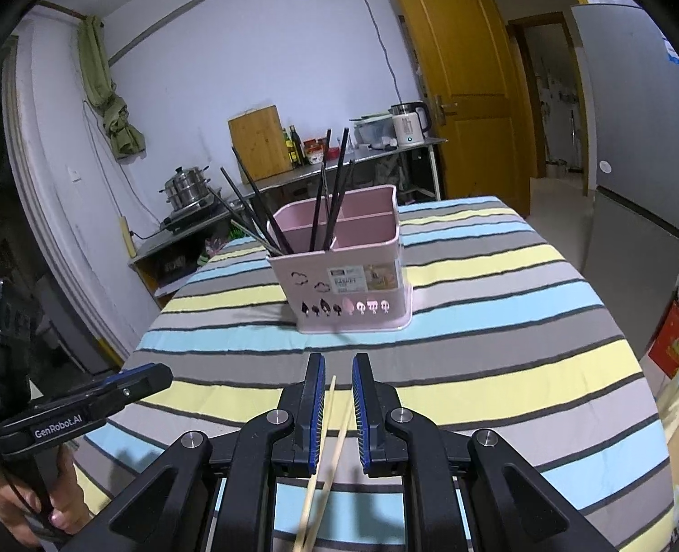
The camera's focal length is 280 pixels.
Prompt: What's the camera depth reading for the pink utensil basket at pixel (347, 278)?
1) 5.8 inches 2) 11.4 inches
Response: 2

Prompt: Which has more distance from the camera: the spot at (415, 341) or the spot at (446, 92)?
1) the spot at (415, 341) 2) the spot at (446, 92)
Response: 2

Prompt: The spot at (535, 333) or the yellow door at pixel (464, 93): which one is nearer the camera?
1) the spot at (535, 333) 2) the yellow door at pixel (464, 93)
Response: 1

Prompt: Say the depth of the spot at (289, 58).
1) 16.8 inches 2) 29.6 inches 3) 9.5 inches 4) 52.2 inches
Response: 4

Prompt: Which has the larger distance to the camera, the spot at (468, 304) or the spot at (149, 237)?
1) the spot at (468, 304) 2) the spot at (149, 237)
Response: 2

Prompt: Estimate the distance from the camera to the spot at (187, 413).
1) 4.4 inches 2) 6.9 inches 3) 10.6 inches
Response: 3

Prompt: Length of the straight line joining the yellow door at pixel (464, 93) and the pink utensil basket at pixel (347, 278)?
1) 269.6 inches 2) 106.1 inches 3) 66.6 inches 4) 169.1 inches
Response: 3

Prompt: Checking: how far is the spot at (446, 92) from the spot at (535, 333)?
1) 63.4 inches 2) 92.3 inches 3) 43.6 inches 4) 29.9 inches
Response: 1

